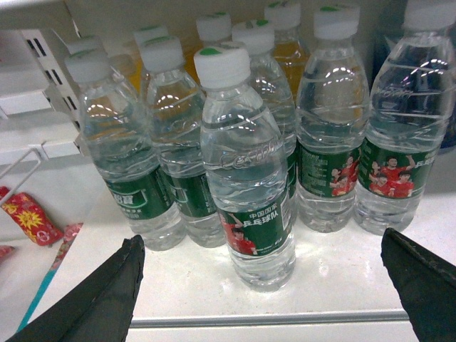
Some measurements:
Along where the gripper points, the separation between its tips and the bottle at (244, 158) is 0.090 m.
Taken left-right from the claw, the bottle at (244, 158) is located 0.003 m to the left.
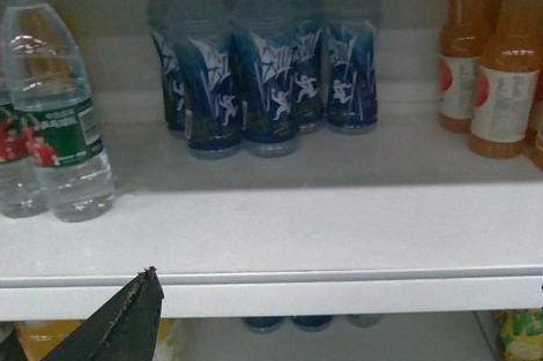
Along where the gripper points, the separation between its tips and the bottle at (41, 57) is 0.303 m.
Taken left-right from the claw, the bottle at (41, 57) is located 0.222 m to the left.
